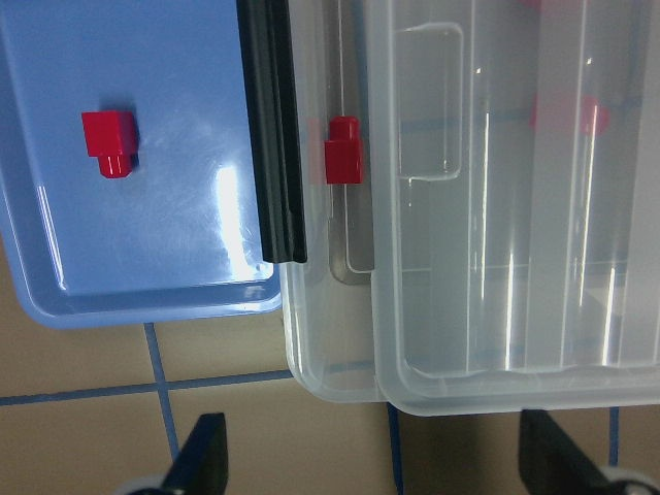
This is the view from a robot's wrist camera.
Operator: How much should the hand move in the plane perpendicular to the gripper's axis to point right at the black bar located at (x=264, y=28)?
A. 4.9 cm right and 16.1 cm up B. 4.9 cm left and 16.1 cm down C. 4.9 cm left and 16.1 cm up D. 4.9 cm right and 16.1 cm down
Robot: C.
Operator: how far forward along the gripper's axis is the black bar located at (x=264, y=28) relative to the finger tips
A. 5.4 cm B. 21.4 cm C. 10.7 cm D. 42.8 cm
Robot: C.
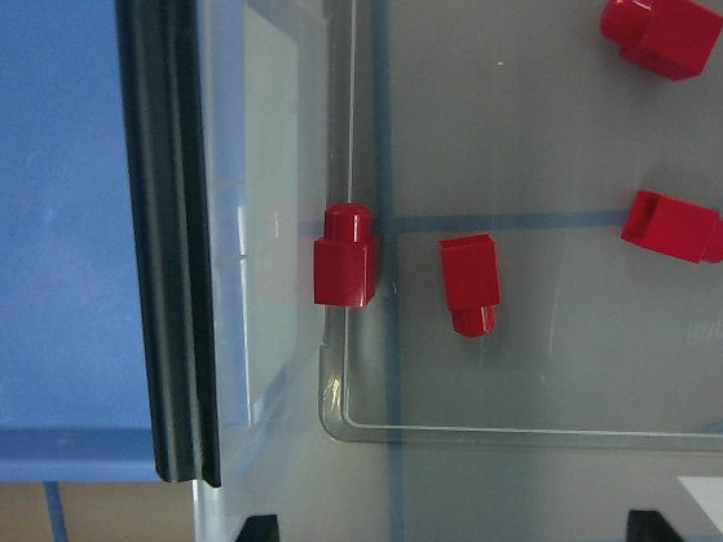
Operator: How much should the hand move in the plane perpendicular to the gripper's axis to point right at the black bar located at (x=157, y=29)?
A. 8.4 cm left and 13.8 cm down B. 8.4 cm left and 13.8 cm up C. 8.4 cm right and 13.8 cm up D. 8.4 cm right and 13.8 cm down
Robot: B.
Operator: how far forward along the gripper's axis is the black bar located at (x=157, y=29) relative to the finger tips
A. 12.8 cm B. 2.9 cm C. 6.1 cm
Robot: B.
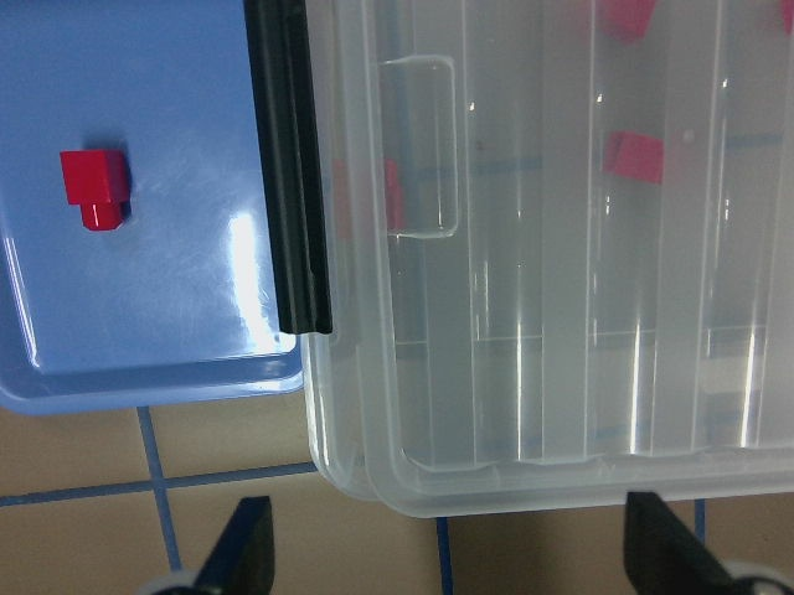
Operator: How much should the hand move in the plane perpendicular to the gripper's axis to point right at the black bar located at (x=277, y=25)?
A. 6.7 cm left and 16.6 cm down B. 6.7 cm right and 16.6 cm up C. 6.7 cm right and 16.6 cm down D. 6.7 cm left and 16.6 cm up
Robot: D.
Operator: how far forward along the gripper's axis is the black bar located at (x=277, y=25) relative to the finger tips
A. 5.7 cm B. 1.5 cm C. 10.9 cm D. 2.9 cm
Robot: C.
